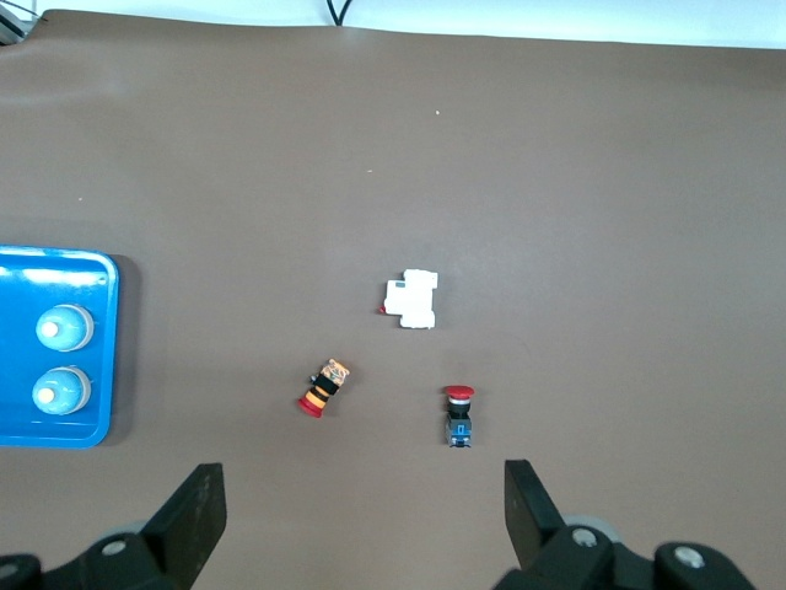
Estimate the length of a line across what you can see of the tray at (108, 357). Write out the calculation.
Physical size ≈ 26.6 cm
Edges: (60, 248), (60, 448)
Size in the image = 448 - 248 = 200 px
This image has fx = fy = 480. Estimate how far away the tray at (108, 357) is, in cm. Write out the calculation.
Depth = focal length * physical size / size in the image = 480 * 26.6 / 200 = 63.8 cm
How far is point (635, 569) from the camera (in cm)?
10.0
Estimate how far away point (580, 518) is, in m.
0.673
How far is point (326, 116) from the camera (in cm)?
66.9
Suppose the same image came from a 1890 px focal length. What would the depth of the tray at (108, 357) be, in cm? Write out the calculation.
Depth = focal length * physical size / size in the image = 1890 * 26.6 / 200 = 251.4 cm
